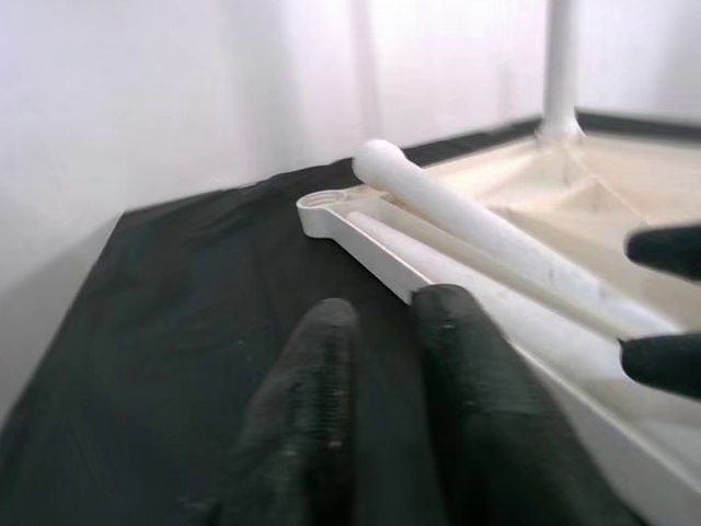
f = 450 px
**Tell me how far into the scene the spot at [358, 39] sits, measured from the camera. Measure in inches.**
25.8 in or so.

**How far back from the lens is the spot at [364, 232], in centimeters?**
Maybe 35.4 cm.

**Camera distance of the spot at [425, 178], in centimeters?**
35.1 cm, roughly.

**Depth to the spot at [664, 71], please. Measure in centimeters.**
About 85.6 cm.

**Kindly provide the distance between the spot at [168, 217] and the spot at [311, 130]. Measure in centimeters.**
Approximately 25.3 cm.

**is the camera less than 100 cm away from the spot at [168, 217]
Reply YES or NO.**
YES

